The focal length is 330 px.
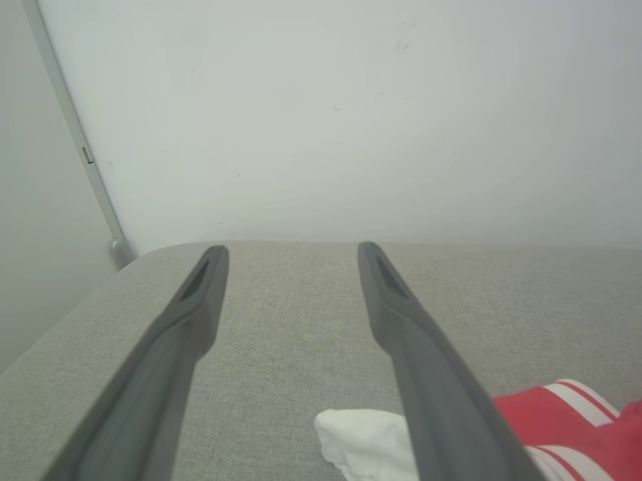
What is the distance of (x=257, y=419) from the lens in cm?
24.0

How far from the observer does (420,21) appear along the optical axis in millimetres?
493

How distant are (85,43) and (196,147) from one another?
0.29m

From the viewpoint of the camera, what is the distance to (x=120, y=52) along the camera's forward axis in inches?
23.02

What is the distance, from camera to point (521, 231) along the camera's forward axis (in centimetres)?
62.9

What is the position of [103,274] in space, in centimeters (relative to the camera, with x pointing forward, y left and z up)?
(75.2, 51.7, -8.0)

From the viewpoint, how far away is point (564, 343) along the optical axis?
282 millimetres

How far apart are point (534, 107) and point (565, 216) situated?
0.703 ft

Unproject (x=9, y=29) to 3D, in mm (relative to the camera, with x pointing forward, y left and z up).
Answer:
(513, 550, 373)

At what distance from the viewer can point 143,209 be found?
76.0 centimetres

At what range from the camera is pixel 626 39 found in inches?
18.09

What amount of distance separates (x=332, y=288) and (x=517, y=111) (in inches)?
17.16

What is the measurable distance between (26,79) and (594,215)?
106.9 cm

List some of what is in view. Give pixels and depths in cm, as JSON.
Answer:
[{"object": "thin grey strip", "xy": [73, 134], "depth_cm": 65.3}]

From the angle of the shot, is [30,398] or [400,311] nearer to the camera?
[400,311]

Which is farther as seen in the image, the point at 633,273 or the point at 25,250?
the point at 25,250

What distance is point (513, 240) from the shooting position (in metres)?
0.64

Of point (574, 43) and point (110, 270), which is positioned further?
point (110, 270)
